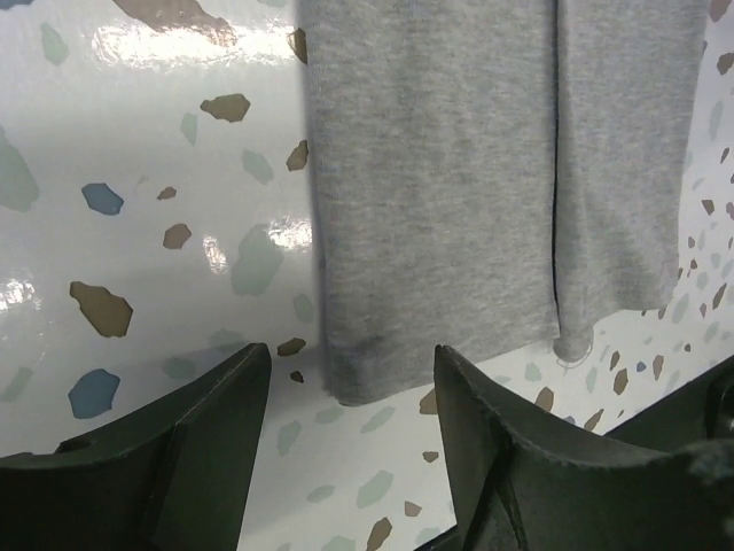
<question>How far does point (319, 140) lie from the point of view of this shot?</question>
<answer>roughly 14.2 cm</answer>
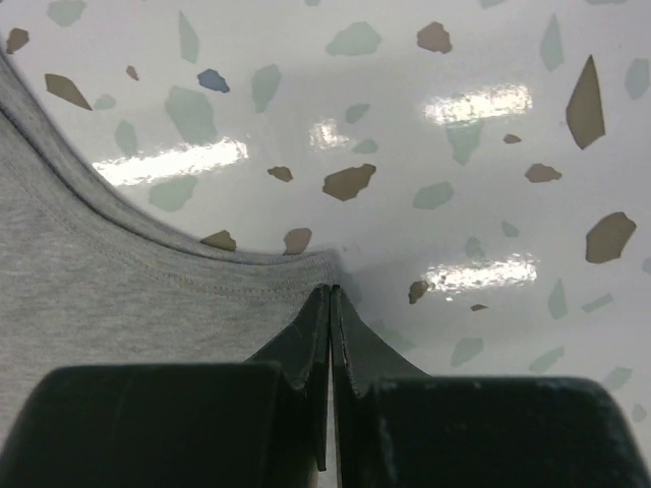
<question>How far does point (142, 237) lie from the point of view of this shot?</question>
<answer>roughly 15.3 cm</answer>
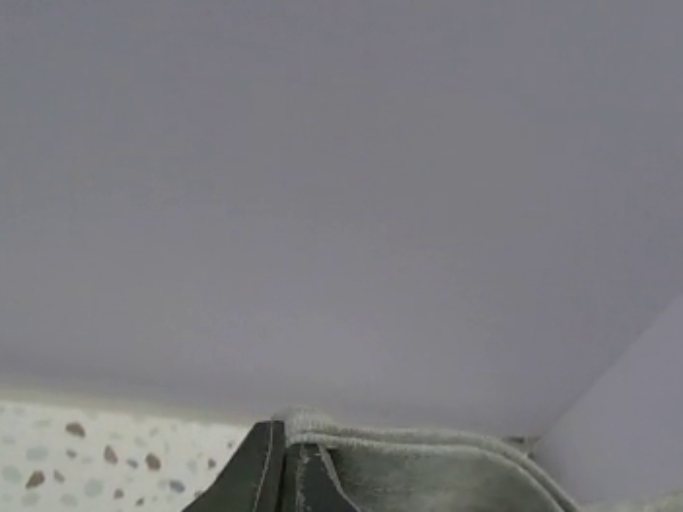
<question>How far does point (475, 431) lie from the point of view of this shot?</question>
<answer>roughly 99.0 cm</answer>
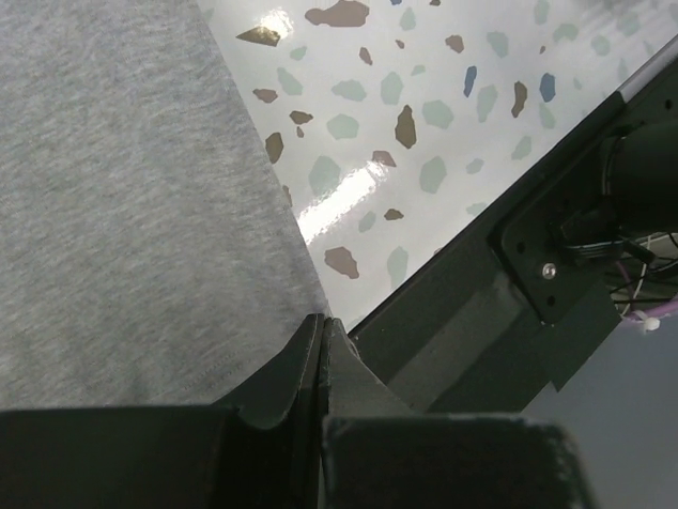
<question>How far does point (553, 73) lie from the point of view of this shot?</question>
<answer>roughly 23.6 cm</answer>
